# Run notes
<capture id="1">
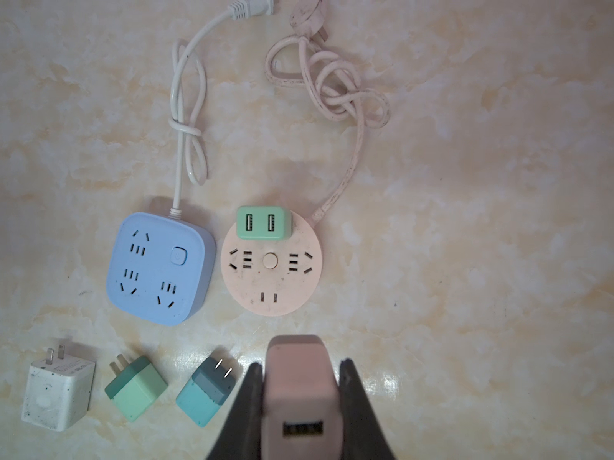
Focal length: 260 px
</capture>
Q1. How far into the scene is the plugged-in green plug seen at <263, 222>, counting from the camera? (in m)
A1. 0.203 m

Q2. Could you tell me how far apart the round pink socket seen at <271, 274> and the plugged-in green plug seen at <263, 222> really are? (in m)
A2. 0.063 m

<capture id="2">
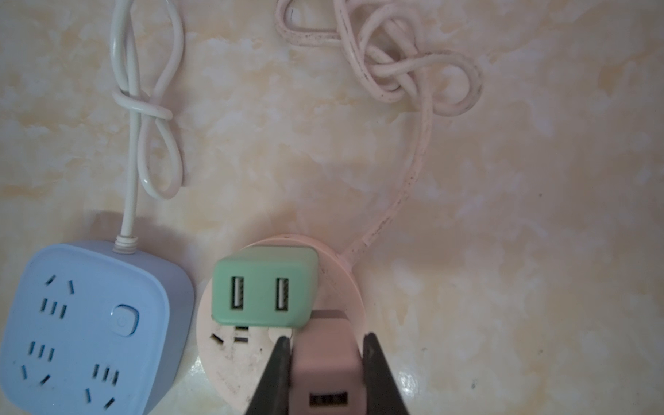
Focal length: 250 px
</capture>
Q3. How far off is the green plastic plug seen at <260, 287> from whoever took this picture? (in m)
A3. 0.096 m

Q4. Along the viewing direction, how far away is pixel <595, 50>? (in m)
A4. 0.175 m

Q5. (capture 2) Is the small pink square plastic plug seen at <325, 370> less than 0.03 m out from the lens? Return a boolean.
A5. False

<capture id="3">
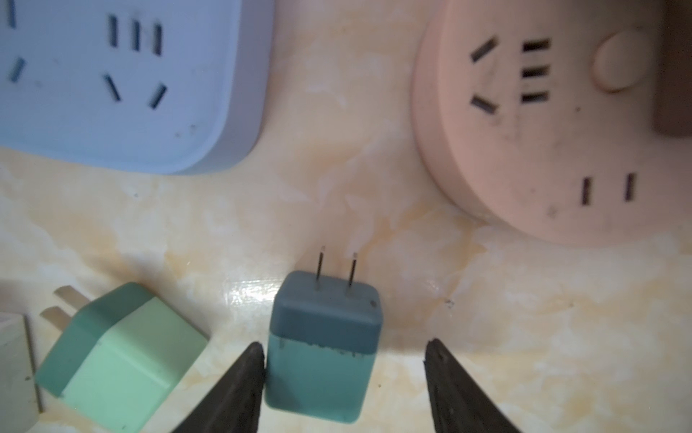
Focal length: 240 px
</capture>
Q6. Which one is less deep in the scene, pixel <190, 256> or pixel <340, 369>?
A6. Pixel <340, 369>

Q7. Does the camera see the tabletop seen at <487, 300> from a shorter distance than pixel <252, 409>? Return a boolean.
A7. False

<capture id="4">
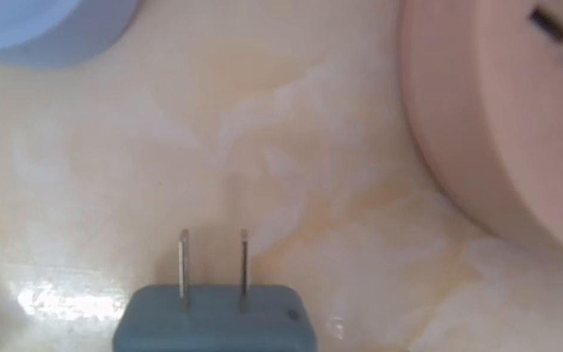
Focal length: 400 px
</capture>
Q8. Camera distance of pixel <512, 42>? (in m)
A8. 0.076 m

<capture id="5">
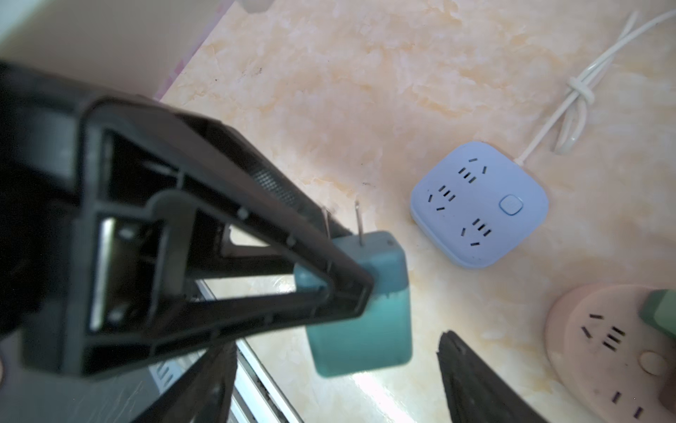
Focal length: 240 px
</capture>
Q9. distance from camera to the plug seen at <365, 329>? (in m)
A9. 0.087 m

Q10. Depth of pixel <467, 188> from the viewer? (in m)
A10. 0.227 m

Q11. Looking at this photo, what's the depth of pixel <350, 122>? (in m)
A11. 0.318 m

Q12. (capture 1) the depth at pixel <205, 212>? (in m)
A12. 0.283 m

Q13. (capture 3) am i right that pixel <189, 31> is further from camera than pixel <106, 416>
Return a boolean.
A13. False

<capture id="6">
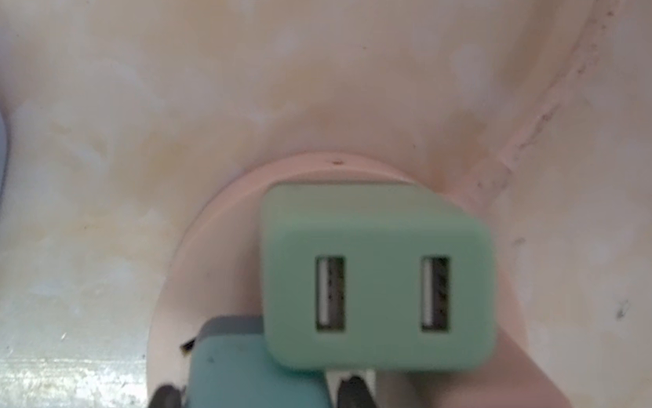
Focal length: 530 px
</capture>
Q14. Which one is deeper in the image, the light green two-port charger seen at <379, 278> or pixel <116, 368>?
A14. Pixel <116, 368>

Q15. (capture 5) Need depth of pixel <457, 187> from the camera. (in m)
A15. 0.230 m

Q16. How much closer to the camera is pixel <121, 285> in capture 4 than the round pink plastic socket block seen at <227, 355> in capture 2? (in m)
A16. 0.040 m

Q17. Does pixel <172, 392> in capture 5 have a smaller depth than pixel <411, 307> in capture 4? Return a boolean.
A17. True

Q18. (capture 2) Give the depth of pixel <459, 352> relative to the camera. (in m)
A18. 0.167 m

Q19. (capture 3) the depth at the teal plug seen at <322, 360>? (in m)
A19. 0.087 m

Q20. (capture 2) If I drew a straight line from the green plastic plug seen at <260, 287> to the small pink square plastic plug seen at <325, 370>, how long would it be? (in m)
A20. 0.038 m

